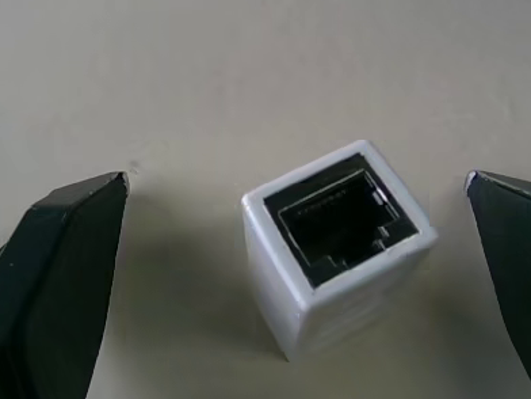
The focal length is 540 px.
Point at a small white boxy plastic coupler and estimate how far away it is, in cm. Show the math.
Position in the image: (335, 230)
Edges: (254, 286), (415, 202)
Size in pixels = √((415 - 254)² + (286 - 202)²) = 182 px
Physical size ≈ 2.9 cm
Depth = focal length · physical size / size in pixels = 540 · 2.9 / 182 = 8.6 cm
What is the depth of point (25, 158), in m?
0.11
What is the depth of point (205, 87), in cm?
12.0
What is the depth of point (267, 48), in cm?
12.5
